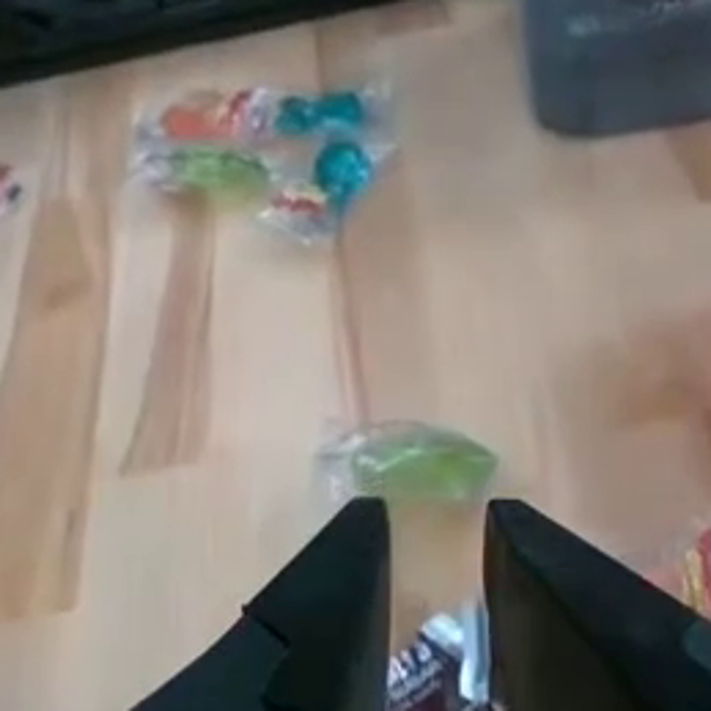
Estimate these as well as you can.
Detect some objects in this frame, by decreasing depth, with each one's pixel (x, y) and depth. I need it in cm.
1. teal wrapped candy: [339, 111], 41.3 cm
2. green wrapped candy: [231, 174], 40.3 cm
3. teal wrapped candy: [344, 171], 38.2 cm
4. green wrapped candy: [404, 459], 27.3 cm

